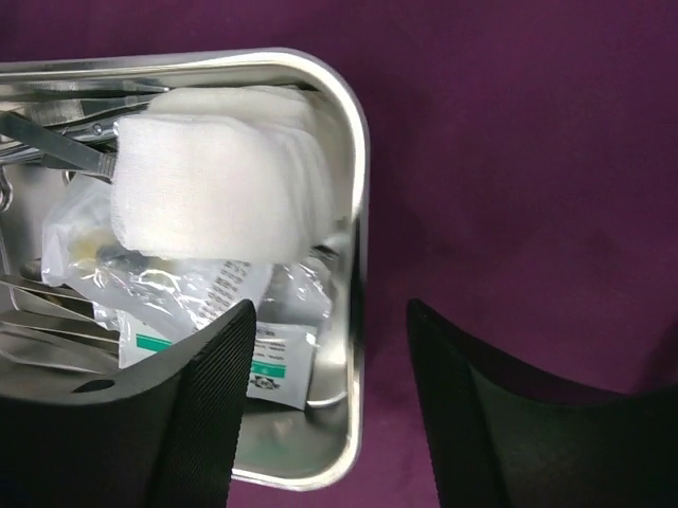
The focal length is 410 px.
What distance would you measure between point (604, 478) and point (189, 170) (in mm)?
120

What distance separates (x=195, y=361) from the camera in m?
0.088

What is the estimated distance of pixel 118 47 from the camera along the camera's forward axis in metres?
0.178

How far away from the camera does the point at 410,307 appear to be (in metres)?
0.143

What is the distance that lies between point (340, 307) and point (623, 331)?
107 mm

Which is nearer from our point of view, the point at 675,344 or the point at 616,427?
the point at 616,427

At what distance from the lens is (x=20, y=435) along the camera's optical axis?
42mm

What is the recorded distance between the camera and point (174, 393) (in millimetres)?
72

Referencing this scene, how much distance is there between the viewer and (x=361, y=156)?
0.389 feet

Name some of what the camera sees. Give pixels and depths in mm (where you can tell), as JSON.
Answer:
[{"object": "shiny silver tray", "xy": [361, 189]}, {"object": "purple cloth", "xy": [530, 159], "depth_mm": 146}]

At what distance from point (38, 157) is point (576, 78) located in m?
0.229

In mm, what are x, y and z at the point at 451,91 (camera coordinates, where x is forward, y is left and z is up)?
(147, -42, 58)

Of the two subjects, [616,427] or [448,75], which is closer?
[616,427]

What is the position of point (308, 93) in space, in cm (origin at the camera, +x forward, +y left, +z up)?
(13.5, 0.8, 5.2)

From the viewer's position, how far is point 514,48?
0.453 ft

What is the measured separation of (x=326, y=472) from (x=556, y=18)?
0.172 metres

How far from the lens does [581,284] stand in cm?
15.1

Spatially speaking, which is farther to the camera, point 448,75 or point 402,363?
point 402,363
